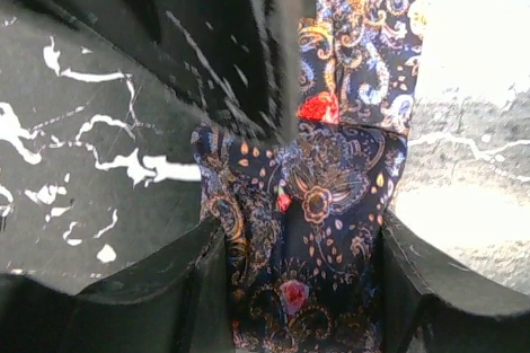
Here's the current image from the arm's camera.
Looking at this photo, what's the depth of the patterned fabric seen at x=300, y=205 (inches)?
4.7 in
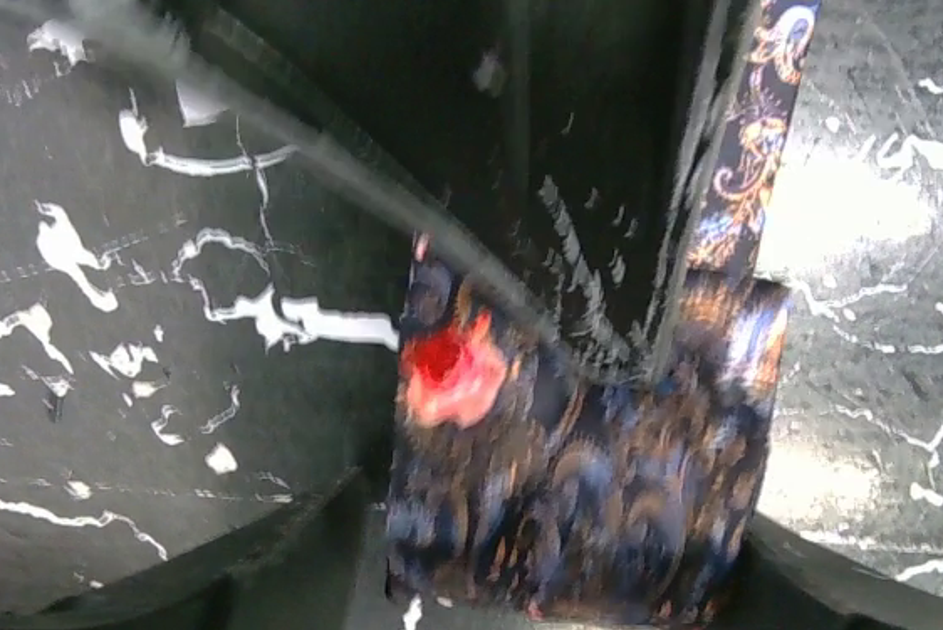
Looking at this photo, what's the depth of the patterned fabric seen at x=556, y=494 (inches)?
4.0 in
